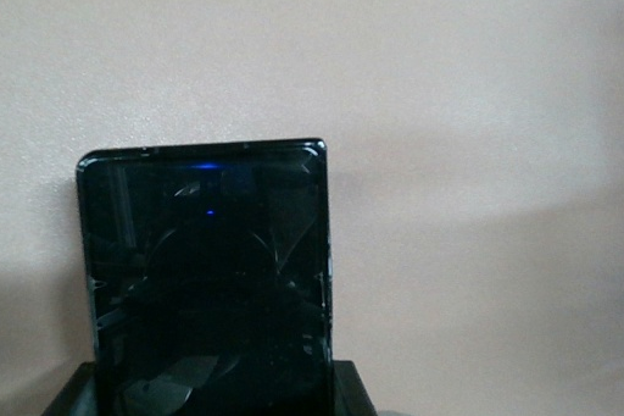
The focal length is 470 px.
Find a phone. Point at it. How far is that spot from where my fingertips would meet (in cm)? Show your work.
Where the fingertips would meet: at (219, 378), depth ≈ 16.4 cm
Phone: at (205, 237), depth ≈ 13.2 cm
Ahead = object depth - fingertip depth = 13.2 - 16.4 = -3.2 cm
Right of the fingertips ≈ -0.2 cm
Down from the fingertips ≈ -5.2 cm
Straight-line distance = sqrt(ahead^2 + right^2 + down^2) = sqrt((-3.2)^2 + (-0.2)^2 + (-5.2)^2) = 6.1 cm
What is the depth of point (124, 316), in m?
0.133
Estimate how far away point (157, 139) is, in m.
0.176
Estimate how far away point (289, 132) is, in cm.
19.6
